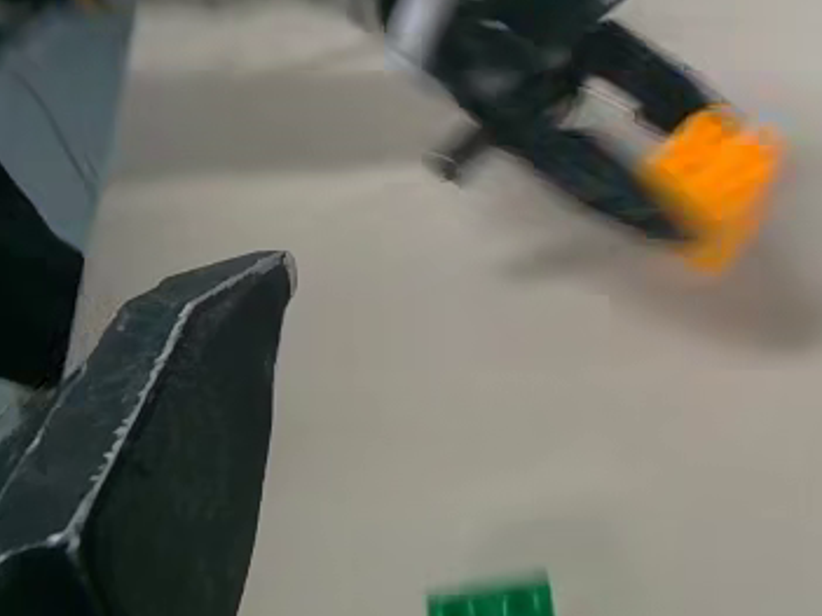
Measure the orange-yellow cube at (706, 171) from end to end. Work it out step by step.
True size ≈ 4.0 cm
Edges: (670, 135), (758, 223)
Size in pixels = sqrt((758 - 670)^2 + (223 - 135)^2) = 124 px
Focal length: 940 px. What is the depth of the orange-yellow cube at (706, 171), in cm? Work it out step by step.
Distance = focal length * true size / size in pixels = 940 * 4.0 / 124 = 30.3 cm
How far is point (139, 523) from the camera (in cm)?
6.3
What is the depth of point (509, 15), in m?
0.309
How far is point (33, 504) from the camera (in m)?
0.059
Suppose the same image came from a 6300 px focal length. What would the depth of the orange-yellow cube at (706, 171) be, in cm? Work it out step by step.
Distance = focal length * true size / size in pixels = 6300 * 4.0 / 124 = 203.2 cm
